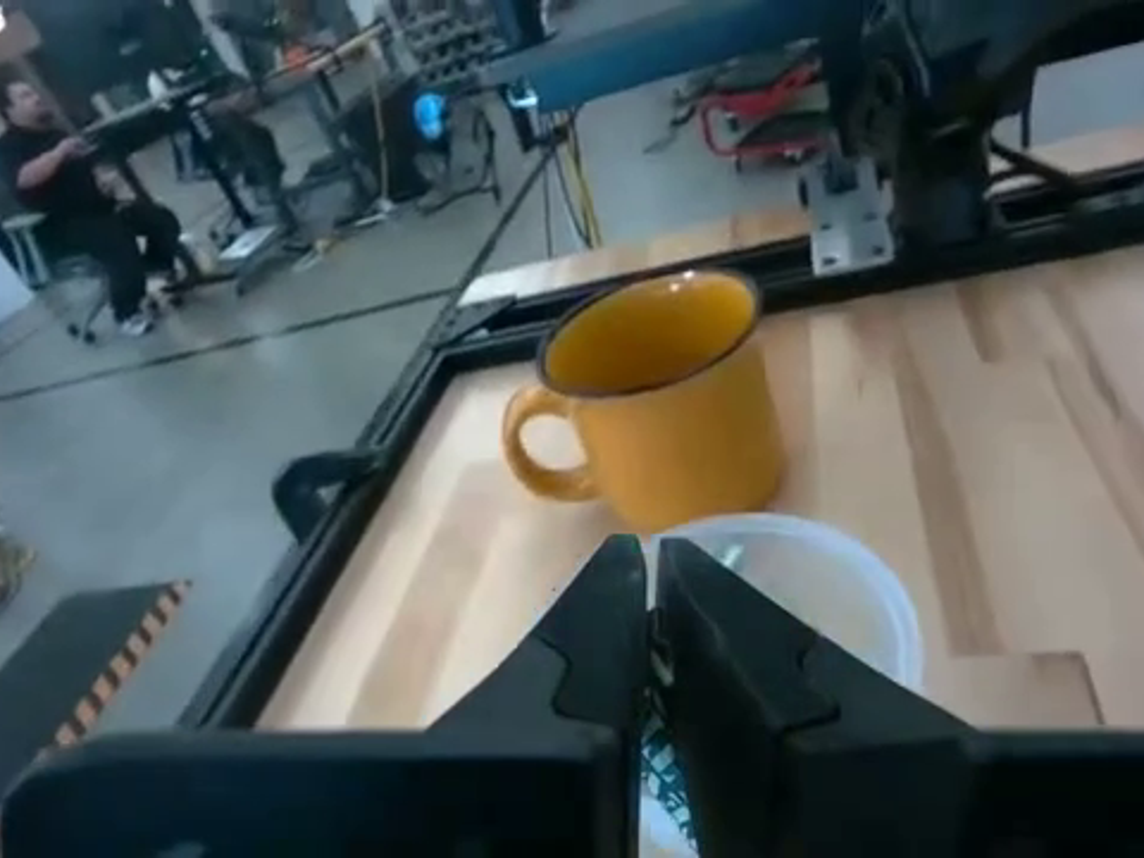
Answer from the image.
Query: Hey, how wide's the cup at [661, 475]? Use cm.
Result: 13.1
